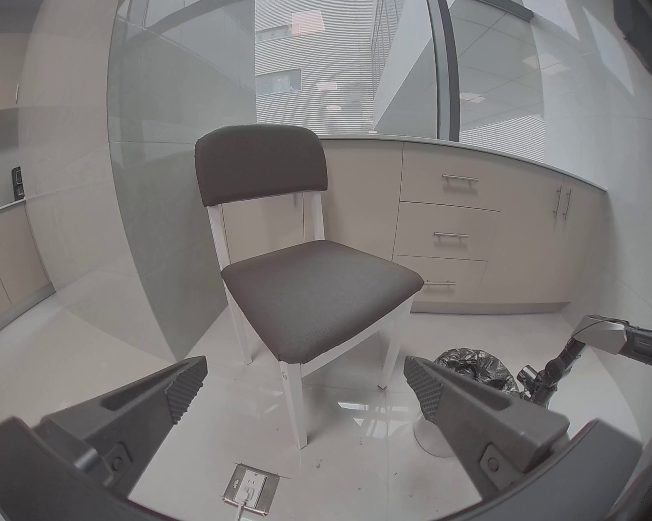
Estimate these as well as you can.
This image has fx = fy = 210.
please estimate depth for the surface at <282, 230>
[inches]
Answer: 34.6 in, roughly.
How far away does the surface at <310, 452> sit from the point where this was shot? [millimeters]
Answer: Its depth is about 463 mm.
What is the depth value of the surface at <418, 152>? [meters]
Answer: Somewhere near 0.698 m.
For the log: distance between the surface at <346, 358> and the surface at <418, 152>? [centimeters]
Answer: Close to 81.8 cm.
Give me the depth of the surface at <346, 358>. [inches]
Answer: I'd estimate 31.2 in.
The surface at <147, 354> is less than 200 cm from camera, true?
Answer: yes
